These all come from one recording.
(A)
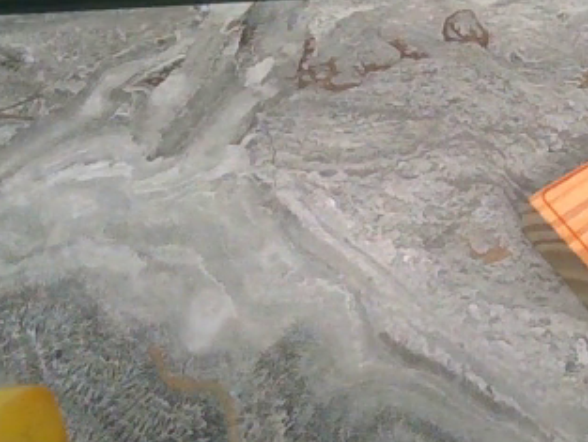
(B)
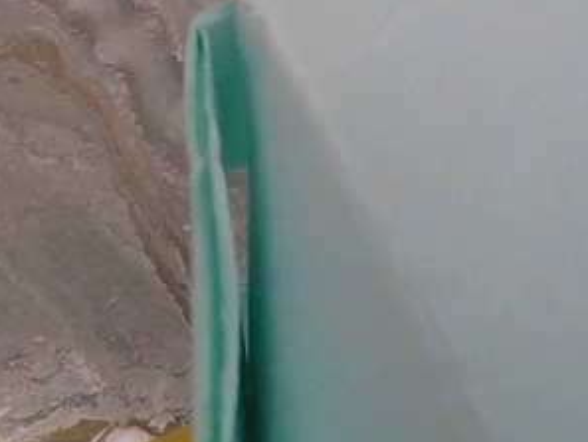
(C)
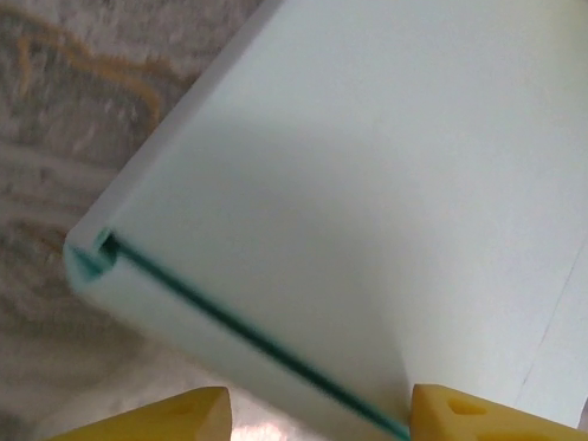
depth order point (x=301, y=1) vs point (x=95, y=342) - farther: point (x=95, y=342)
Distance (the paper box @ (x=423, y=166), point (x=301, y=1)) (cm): 3.9
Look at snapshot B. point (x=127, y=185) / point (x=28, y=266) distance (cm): 2.7
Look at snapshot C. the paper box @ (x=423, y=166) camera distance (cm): 9.3
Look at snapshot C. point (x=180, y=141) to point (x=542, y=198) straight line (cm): 9.2
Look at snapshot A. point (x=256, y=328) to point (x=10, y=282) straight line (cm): 6.2
